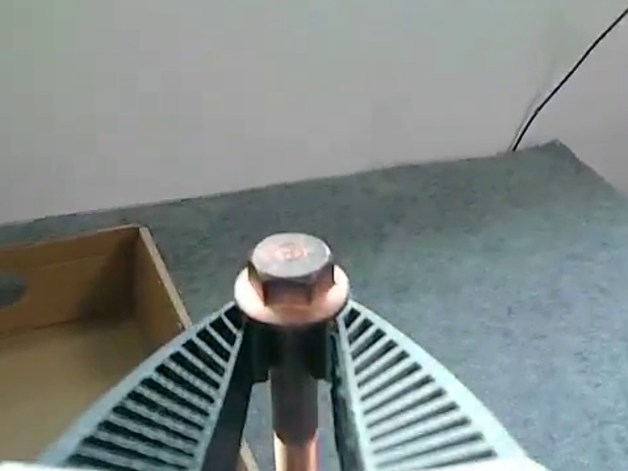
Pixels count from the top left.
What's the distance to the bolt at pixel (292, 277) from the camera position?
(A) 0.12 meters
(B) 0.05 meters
(A) 0.12 meters
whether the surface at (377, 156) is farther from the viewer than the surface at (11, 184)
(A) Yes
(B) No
(A) Yes
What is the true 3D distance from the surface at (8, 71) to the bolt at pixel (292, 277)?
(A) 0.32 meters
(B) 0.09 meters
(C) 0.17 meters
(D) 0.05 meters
(A) 0.32 meters
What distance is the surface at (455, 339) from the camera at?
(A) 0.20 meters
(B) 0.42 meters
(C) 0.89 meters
(B) 0.42 meters
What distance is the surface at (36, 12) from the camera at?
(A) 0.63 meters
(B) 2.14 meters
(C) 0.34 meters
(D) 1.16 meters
(C) 0.34 meters
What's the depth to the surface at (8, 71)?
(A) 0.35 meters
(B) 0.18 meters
(A) 0.35 meters
